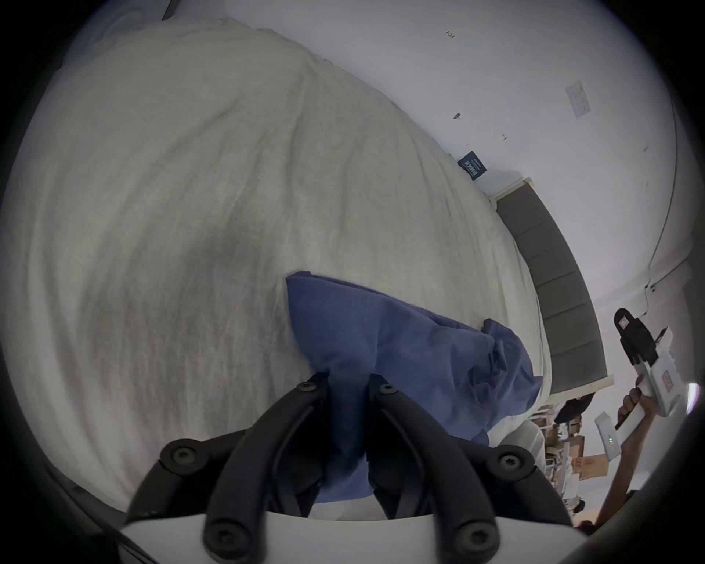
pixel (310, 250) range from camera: 14.9 centimeters.
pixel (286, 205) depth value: 14.7 centimeters.
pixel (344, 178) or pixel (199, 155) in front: Pixel (199, 155).
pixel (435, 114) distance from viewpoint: 68.5 centimeters.
